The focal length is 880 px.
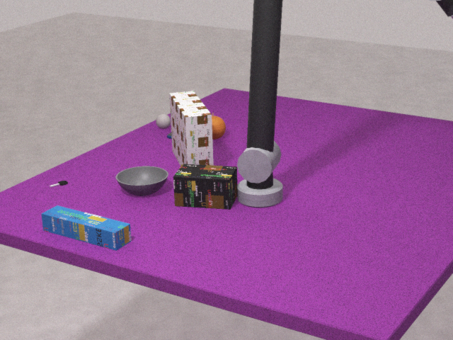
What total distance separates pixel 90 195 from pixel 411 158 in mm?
765

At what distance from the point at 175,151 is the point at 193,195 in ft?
1.046

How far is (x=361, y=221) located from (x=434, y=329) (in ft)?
4.017

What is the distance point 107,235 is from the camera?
168.8cm

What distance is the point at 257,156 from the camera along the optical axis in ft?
5.982

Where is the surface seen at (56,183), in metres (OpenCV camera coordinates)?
(-0.387, 0.032, 2.013)

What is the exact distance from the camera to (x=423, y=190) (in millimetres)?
1923

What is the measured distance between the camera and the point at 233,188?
1.879 metres

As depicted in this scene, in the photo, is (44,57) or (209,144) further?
(44,57)

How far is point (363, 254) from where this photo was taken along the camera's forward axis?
1.644 meters

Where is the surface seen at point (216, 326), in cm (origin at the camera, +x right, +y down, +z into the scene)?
(-3.4, 51.6, 291.8)

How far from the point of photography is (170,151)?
2.199 meters

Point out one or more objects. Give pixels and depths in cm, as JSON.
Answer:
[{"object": "bowl", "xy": [142, 180], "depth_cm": 199.5}]

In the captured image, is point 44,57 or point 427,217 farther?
point 44,57

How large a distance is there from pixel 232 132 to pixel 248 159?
1.656 ft

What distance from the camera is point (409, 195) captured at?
189.6cm

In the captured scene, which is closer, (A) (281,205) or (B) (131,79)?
(A) (281,205)

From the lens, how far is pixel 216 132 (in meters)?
2.246
